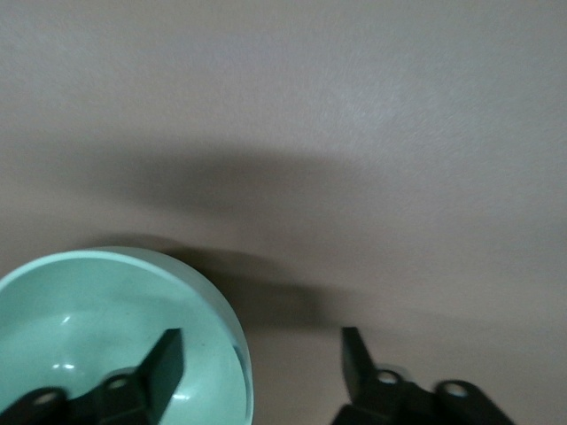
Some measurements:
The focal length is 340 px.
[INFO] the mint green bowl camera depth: 18.2 cm
